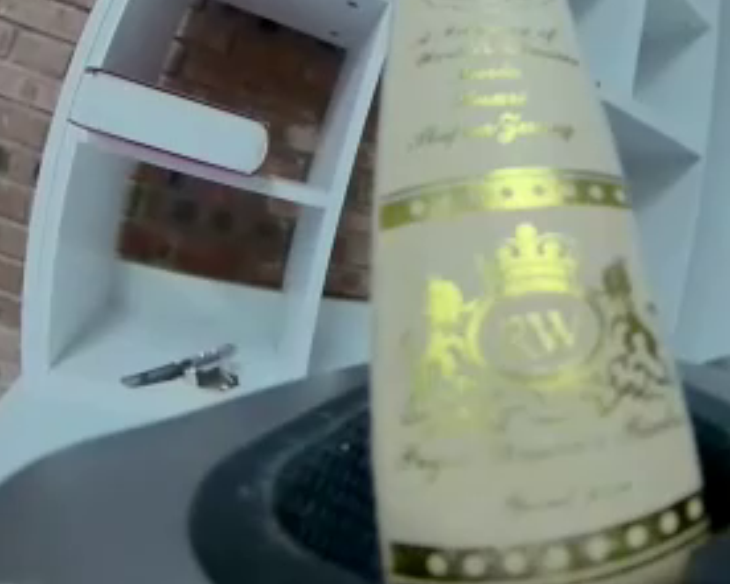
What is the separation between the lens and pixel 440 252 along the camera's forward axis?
75 millimetres

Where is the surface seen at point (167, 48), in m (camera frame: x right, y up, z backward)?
(-0.311, 0.321, -0.524)

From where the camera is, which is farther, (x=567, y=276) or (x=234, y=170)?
(x=234, y=170)

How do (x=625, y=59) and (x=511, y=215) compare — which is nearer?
(x=511, y=215)

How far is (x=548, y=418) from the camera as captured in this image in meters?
0.06

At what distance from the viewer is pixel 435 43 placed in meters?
0.09

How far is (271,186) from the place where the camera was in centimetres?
42.4

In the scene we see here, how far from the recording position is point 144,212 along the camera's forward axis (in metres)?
0.67

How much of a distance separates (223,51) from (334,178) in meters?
0.40

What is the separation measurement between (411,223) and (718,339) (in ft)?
3.77

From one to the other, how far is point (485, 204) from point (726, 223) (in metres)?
1.15

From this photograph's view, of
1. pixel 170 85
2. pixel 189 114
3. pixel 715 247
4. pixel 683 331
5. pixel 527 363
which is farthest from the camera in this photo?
pixel 683 331

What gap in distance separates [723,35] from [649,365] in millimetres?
1407

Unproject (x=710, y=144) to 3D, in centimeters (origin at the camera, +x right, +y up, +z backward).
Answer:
(96.5, 37.4, -79.1)

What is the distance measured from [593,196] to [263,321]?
0.60 m

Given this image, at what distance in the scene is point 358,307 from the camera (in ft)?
2.46

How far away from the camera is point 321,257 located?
0.45 m

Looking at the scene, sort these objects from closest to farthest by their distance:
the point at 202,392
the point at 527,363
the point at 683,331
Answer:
the point at 527,363
the point at 202,392
the point at 683,331

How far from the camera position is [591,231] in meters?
0.07

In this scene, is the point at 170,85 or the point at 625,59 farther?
the point at 170,85

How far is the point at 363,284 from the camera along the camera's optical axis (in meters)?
0.79

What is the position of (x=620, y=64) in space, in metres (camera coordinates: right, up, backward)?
(0.418, 0.375, -0.499)

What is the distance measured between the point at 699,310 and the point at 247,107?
3.860 ft
